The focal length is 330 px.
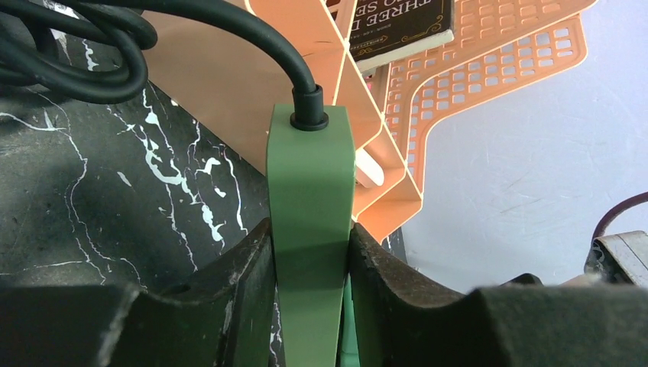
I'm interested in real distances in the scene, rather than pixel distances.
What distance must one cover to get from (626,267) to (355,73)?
19.5 cm

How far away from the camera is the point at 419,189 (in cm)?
41.2

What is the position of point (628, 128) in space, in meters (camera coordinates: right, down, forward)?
(0.449, -0.085, 0.472)

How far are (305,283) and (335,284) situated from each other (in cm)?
1.2

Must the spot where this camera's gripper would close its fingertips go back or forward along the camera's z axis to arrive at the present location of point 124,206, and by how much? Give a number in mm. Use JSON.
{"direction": "forward", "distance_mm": 25}

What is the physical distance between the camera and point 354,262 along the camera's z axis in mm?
121

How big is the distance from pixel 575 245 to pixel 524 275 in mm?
450

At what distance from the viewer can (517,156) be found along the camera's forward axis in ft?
1.786

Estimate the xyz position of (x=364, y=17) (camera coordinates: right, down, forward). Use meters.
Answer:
(0.044, -0.160, 0.311)

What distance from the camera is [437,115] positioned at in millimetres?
450

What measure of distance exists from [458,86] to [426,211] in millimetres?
275

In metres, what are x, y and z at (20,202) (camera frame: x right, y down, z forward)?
(-0.124, 0.007, 0.136)

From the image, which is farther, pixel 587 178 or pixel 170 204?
pixel 587 178

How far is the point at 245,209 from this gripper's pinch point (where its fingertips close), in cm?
12.1

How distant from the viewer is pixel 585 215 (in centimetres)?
54.1

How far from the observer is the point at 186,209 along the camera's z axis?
20.9cm

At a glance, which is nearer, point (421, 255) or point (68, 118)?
point (68, 118)

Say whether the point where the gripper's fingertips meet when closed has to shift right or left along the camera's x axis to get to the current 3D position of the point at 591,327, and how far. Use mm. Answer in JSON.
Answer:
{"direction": "right", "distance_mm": 29}

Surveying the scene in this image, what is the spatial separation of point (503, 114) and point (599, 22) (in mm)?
158

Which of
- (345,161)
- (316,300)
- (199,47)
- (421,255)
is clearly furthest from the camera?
(421,255)

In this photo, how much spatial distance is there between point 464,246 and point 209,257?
0.568 metres

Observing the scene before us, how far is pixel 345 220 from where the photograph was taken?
0.385ft

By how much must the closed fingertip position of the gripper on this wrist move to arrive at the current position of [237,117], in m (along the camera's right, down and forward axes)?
(-0.049, -0.061, 0.059)

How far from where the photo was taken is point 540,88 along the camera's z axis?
49.3cm

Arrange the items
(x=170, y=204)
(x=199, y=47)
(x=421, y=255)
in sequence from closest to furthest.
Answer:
1. (x=199, y=47)
2. (x=170, y=204)
3. (x=421, y=255)

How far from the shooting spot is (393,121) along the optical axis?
377 mm

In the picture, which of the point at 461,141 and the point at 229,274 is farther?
the point at 461,141
